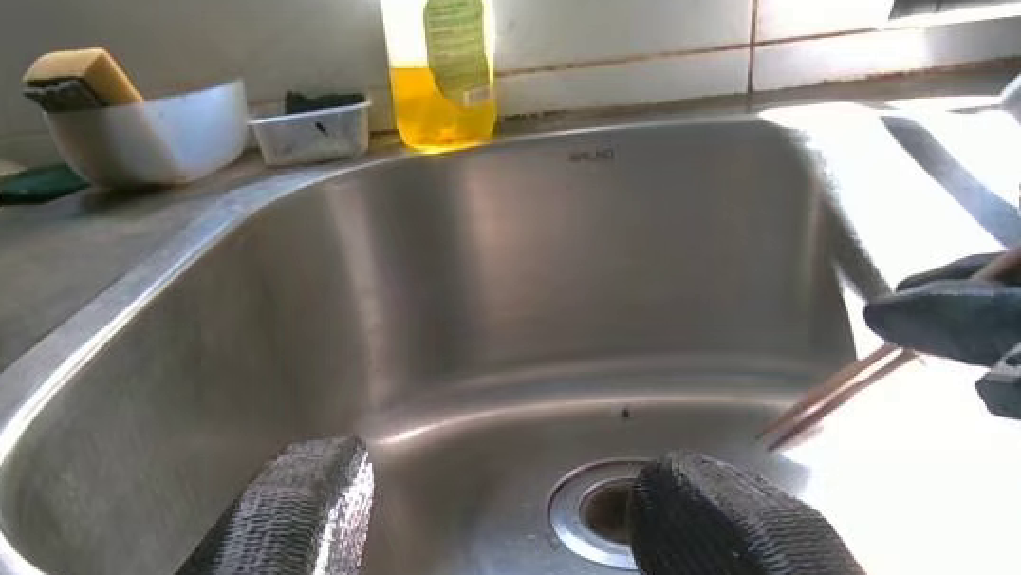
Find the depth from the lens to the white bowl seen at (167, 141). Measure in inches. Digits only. 19.0
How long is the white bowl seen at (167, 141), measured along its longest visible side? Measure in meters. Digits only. 0.119
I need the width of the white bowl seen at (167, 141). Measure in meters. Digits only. 0.051
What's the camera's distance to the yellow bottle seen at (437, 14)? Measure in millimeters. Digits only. 475
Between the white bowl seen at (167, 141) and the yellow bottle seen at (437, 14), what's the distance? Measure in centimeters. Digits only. 18.5
